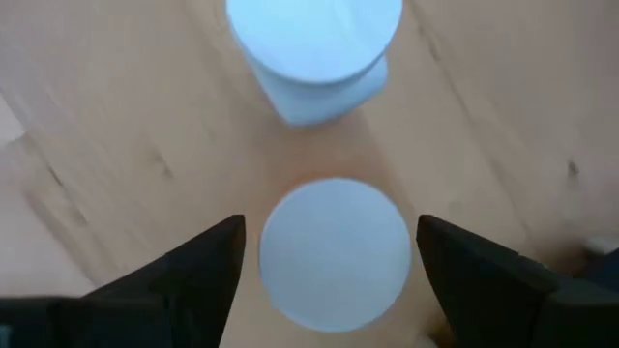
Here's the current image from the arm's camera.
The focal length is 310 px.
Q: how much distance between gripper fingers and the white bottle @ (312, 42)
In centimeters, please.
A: Close to 6.5 cm.
